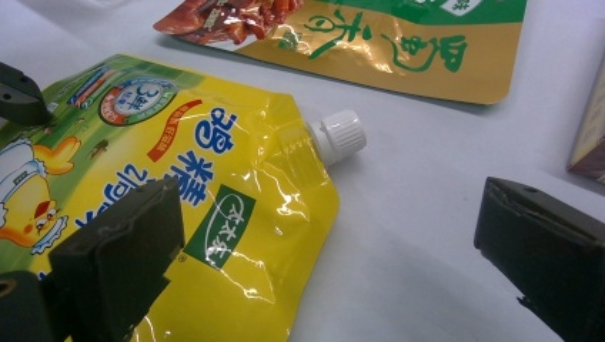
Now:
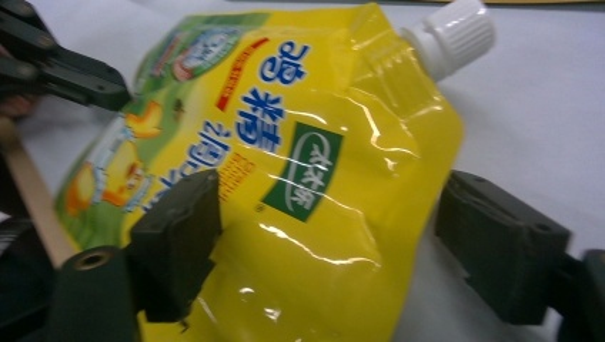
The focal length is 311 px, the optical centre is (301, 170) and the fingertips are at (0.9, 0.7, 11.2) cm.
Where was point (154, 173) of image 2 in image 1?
[69, 214]
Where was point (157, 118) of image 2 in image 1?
[73, 153]
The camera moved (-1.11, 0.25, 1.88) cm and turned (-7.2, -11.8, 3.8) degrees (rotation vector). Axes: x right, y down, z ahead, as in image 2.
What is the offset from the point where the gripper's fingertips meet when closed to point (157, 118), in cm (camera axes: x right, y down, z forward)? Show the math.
Match in image 1: (73, 153)
Lens distortion: small
With the camera's turn undone = (73, 153) rotated by (7.2, 11.8, -3.8) degrees = (156, 129)
Shift in y = 129 - 118 = 11 px
Pixels from centre = 129 - 170 = -41 px
Depth = (focal length · move down - pixels from centre · move ahead) / shift = (311 · 0.25 - (-41) · 1.88) / 11 = (77.75 - (-77.08)) / 11 = 154.83 / 11 = 14.1 cm
Right of the camera = (x - centre x) · depth / focal length = (157 - 301) · 14.1 / 311 = -6.5 cm
Down from the camera = (y - centre y) · depth / focal length = (118 - 170) · 14.1 / 311 = -2.4 cm
From the fingertips = (right, down, depth) - fingertips = (-6.5, -2.4, 14.1) - (0.9, 0.7, 11.2) = (-7.4, -3.1, 2.9) cm
If I closed now, would that point be between the fingertips? no
